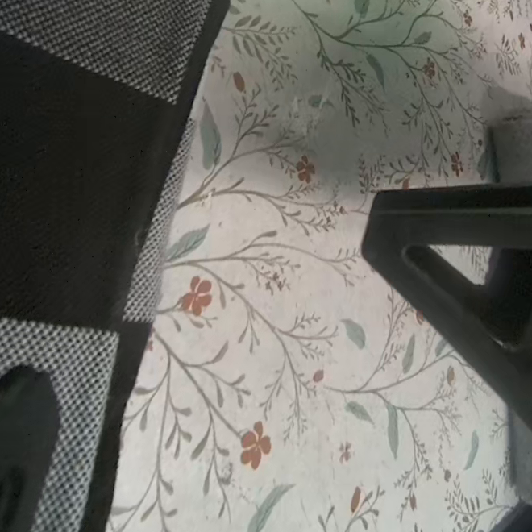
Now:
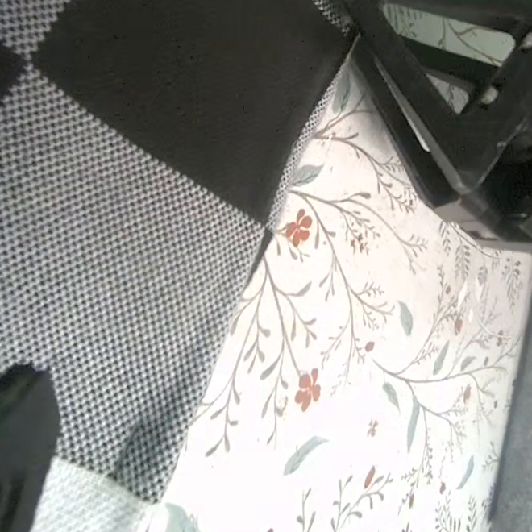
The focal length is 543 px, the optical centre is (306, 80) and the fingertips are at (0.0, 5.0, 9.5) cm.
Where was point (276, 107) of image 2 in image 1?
[109, 204]
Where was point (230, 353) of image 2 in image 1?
[146, 448]
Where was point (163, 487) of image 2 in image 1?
out of view
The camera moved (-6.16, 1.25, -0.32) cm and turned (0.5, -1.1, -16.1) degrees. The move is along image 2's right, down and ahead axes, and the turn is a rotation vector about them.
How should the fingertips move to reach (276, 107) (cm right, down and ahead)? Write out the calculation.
Match in image 1: (109, 204)
Lens distortion: small
Without the rotation = (109, 204) rotated by (-0.5, 1.1, 16.1) degrees = (93, 150)
Parallax in x = 93 - 276 = -183 px
Pixels from centre = 93 - 306 = -213 px
Depth = (focal length * move right - pixels from centre * move ahead) / parallax = (543 * (-6.16) - (-213) * (-0.32)) / (-183) = (-3344.88 - 68.16) / (-183) = -3413.04 / (-183) = 18.7 cm
Right of the camera = (x - centre x) * depth / focal length = (276 - 306) * 18.7 / 543 = -1.0 cm
Down from the camera = (y - centre y) * depth / focal length = (107 - 80) * 18.7 / 543 = 0.9 cm
From the fingertips = (right, down, depth) - fingertips = (-1.0, 0.9, 18.7) - (0.0, 5.0, 9.5) = (-1.0, -4.1, 9.2) cm
Would the fingertips close on that exact spot? no
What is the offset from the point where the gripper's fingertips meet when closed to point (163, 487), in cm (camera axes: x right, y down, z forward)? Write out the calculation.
Match in image 1: out of view, so can't triangulate
Estimated depth ≈ 15.2 cm
Right of the camera ≈ -4.0 cm
Down from the camera ≈ 10.7 cm
From the fingertips = (right, down, depth) - fingertips = (-4.0, 10.7, 15.2) - (0.0, 5.0, 9.5) = (-4.0, 5.7, 5.7) cm
Would the fingertips close on that exact spot? no
